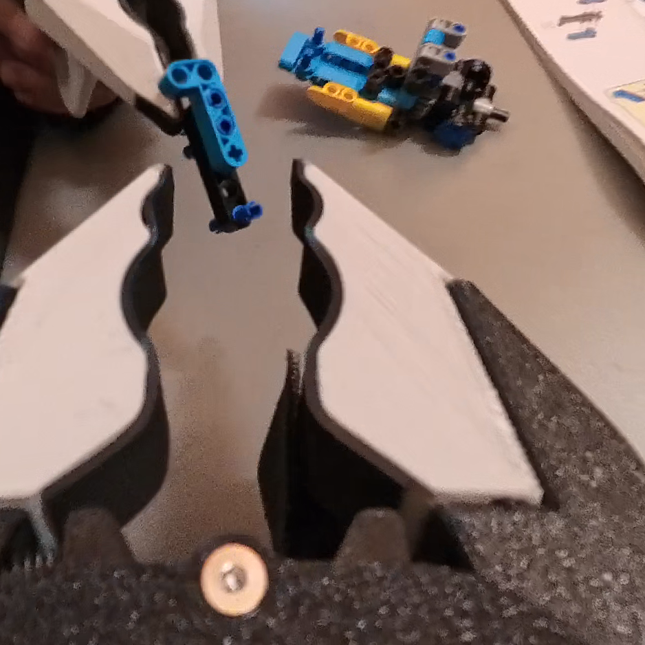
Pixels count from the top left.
Operator: Along the viewing direction, how far away is the spot at pixel 569,25?
(1) 26.8 cm
(2) 88.7 cm
(3) 48.8 cm
Robot: (1)
Operator: Between the spot at pixel 475,172 and the spot at pixel 45,350, which is at greater depth?
(1) the spot at pixel 475,172
(2) the spot at pixel 45,350
Robot: (1)
Operator: If I'm looking through this camera, how far away is the spot at pixel 440,470?
(1) 7.2 cm
(2) 13.9 cm
(3) 1.9 cm
(4) 3.7 cm
Robot: (1)
Operator: Depth estimate for the spot at pixel 303,64, please.
(1) 34.5 cm
(2) 23.9 cm
Robot: (2)
Operator: Let me know the depth of the spot at pixel 104,65.
(1) 14.3 cm
(2) 9.8 cm
Robot: (1)
